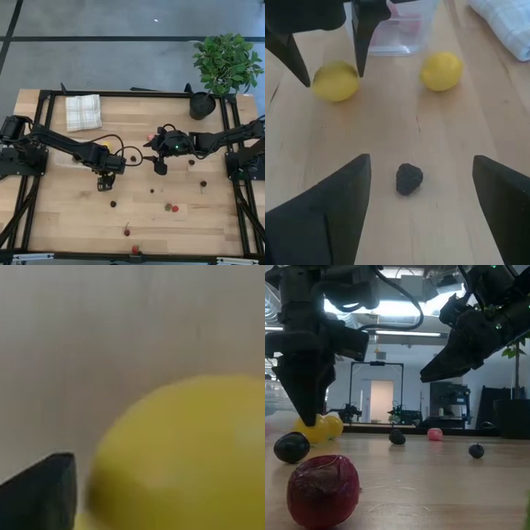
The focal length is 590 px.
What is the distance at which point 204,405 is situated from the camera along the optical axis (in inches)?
4.30

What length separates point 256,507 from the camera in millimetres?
103

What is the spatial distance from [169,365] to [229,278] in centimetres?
2.3

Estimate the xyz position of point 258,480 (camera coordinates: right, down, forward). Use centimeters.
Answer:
(2.2, 1.4, 10.3)

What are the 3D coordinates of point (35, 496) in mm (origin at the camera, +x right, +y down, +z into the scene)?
(-14, 14, 87)

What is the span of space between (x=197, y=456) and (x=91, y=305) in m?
0.042

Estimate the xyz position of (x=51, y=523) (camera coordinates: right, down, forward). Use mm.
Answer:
(-12, 20, 93)

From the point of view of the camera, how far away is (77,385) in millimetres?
130

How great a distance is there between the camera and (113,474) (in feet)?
0.362

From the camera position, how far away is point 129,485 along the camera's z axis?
0.108 meters

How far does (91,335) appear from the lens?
0.128m

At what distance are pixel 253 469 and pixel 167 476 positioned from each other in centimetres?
1.5

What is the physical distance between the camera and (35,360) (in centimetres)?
12.9

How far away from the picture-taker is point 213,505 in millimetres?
103

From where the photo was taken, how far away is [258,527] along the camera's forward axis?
0.103 m

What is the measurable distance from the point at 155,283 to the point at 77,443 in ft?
0.129
